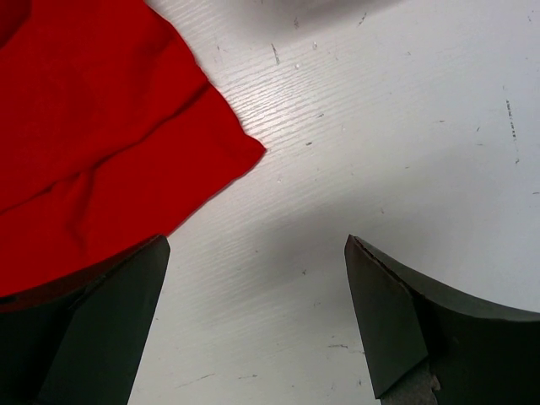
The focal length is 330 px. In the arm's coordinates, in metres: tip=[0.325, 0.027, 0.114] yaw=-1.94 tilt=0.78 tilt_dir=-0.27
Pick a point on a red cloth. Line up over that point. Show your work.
Red cloth: pixel (121, 138)
Going straight down, the gripper lands at: (274, 214)
Error right in the image ≈ -0.117 m
Error up in the image ≈ 0.056 m
Image right, in the arm's axes = (cos(yaw), sin(yaw)) = (cos(-1.94), sin(-1.94)) = (-0.361, -0.933)
Image up, in the arm's axes = (-sin(yaw), cos(yaw)) = (0.933, -0.361)
Move = error right × image right + error up × image up = -0.117 × (-0.361, -0.933) + 0.056 × (0.933, -0.361) = (0.094, 0.089) m
New position = tip + move = (0.325, 0.027) + (0.094, 0.089) = (0.419, 0.116) m
Distance to move = √(0.094² + 0.089²) = 0.129 m
Lined up to begin with (within 0.02 m)? 0.129 ≥ 0.02, so no
